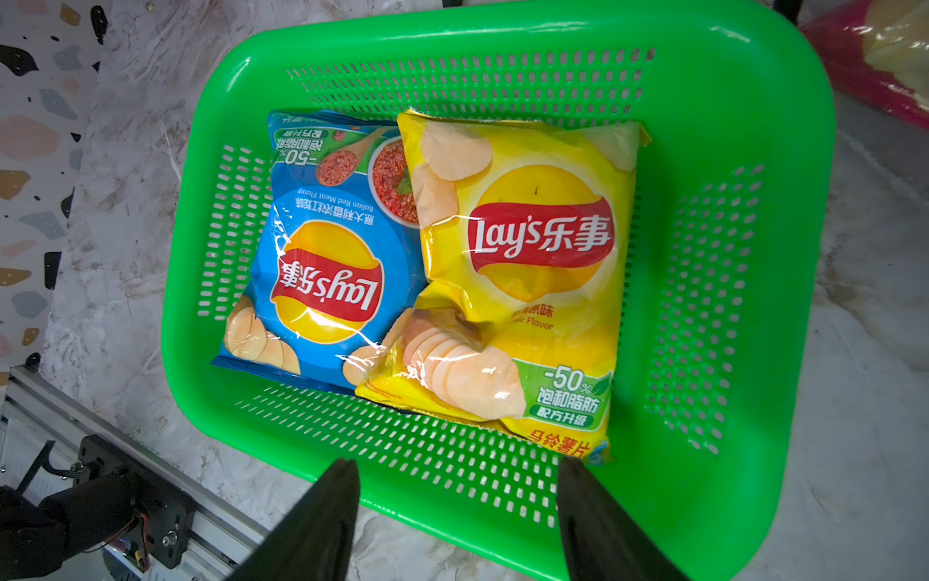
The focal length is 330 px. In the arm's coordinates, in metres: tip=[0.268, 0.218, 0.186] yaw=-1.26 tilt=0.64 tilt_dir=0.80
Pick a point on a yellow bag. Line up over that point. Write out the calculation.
Yellow bag: pixel (501, 354)
Where the gripper would land: (512, 404)
Error right in the image ≈ -0.003 m
Error up in the image ≈ 0.025 m
Image right, in the arm's axes = (cos(yaw), sin(yaw)) = (cos(-1.26), sin(-1.26)) = (0.306, -0.952)
Image up, in the arm's axes = (-sin(yaw), cos(yaw)) = (0.952, 0.306)
Move = error right × image right + error up × image up = -0.003 × (0.306, -0.952) + 0.025 × (0.952, 0.306) = (0.023, 0.011) m
New position = tip + move = (0.268, 0.218) + (0.023, 0.011) = (0.291, 0.229) m
Distance to move = √(0.023² + 0.011²) = 0.025 m
Lined up before moving (within 0.02 m)? 0.025 ≥ 0.02, so no
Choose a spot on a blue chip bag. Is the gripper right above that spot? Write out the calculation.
Blue chip bag: pixel (337, 267)
Where the gripper would land: (512, 404)
Error right in the image ≈ -0.118 m
Error up in the image ≈ 0.075 m
Image right, in the arm's axes = (cos(yaw), sin(yaw)) = (cos(-1.26), sin(-1.26)) = (0.306, -0.952)
Image up, in the arm's axes = (-sin(yaw), cos(yaw)) = (0.952, 0.306)
Move = error right × image right + error up × image up = -0.118 × (0.306, -0.952) + 0.075 × (0.952, 0.306) = (0.035, 0.135) m
New position = tip + move = (0.268, 0.218) + (0.035, 0.135) = (0.303, 0.353) m
Distance to move = √(0.035² + 0.135²) = 0.139 m
Lined up (within 0.02 m)? 0.139 ≥ 0.02, so no
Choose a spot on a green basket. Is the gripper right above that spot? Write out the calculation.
Green basket: pixel (704, 69)
Where the gripper would land: (512, 404)
Error right in the image ≈ 0.095 m
Error up in the image ≈ 0.156 m
Image right, in the arm's axes = (cos(yaw), sin(yaw)) = (cos(-1.26), sin(-1.26)) = (0.306, -0.952)
Image up, in the arm's axes = (-sin(yaw), cos(yaw)) = (0.952, 0.306)
Move = error right × image right + error up × image up = 0.095 × (0.306, -0.952) + 0.156 × (0.952, 0.306) = (0.178, -0.043) m
New position = tip + move = (0.268, 0.218) + (0.178, -0.043) = (0.446, 0.175) m
Distance to move = √(0.178² + (-0.043)²) = 0.183 m
Lined up (within 0.02 m)? 0.183 ≥ 0.02, so no
